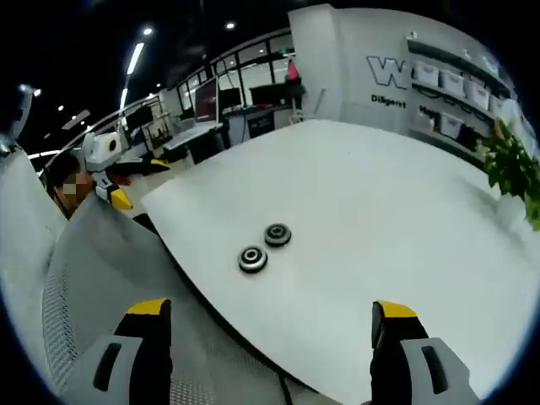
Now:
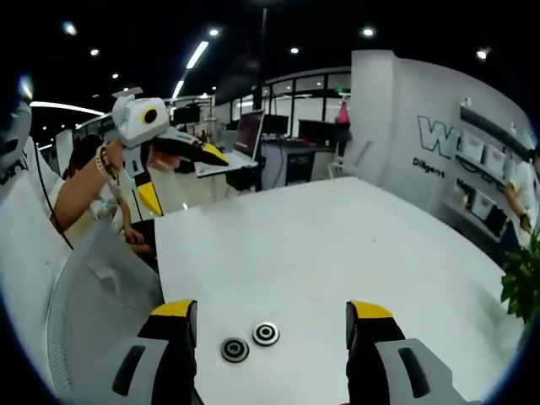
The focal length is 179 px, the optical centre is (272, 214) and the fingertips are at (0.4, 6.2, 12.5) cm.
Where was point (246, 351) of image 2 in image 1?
[263, 255]
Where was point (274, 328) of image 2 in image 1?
[284, 227]
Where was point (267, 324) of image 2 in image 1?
[277, 224]
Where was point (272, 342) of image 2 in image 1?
[285, 241]
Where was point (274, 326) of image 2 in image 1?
[283, 225]
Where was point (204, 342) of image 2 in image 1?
[220, 262]
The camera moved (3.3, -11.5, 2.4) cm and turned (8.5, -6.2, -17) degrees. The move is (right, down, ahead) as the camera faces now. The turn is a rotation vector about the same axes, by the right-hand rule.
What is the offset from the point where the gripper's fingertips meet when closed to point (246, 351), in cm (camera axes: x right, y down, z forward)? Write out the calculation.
Match in image 1: (263, 255)
Lens distortion: too large to triangulate
Depth by eye ≈ 21.0 cm
Right of the camera ≈ -3.9 cm
Down from the camera ≈ 20.5 cm
Offset = (right, down, depth) - fingertips = (-3.9, 20.5, 21.0) - (0.4, 6.2, 12.5) = (-4.3, 14.3, 8.5) cm
If I closed now, would that point be between the fingertips? no
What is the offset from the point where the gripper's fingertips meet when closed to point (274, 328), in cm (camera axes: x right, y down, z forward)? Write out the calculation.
Match in image 1: (284, 227)
Lens distortion: too large to triangulate
Depth by eye ≈ 24.8 cm
Right of the camera ≈ 0.4 cm
Down from the camera ≈ 18.5 cm
Offset = (right, down, depth) - fingertips = (0.4, 18.5, 24.8) - (0.4, 6.2, 12.5) = (0.0, 12.3, 12.3) cm
If I closed now, would that point be between the fingertips? no
